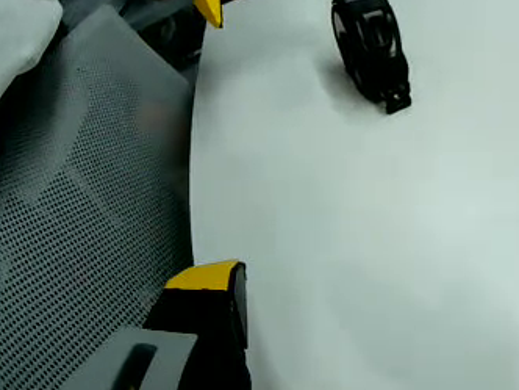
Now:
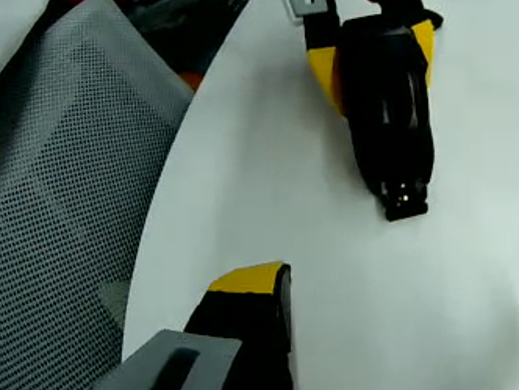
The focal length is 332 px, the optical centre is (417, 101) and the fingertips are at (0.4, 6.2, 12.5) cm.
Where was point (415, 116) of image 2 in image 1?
[394, 45]
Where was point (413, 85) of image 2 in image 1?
[392, 26]
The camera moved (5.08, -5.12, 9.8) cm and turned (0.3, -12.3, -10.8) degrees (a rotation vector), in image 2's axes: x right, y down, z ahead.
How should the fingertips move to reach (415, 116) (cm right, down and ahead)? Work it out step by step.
In image 1: (394, 45)
Lens distortion: small
Without the rotation = (394, 45) rotated by (-0.3, 12.3, 10.8) degrees = (476, 50)
Disparity in y = 50 - 116 = -66 px
Pixels from centre = 50 - 101 = -51 px
Depth = (focal length · move down - pixels from centre · move ahead) / disparity = (332 · (-5.12) - (-51) · 9.8) / (-66) = (-1699.84 - (-499.8)) / (-66) = -1200.04 / (-66) = 18.2 cm
Right of the camera = (x - centre x) · depth / focal length = (415 - 417) · 18.2 / 332 = -0.1 cm
Down from the camera = (y - centre y) · depth / focal length = (116 - 101) · 18.2 / 332 = 0.8 cm
Offset = (right, down, depth) - fingertips = (-0.1, 0.8, 18.2) - (0.4, 6.2, 12.5) = (-0.5, -5.4, 5.7) cm
If I closed now, would that point be between the fingertips? no
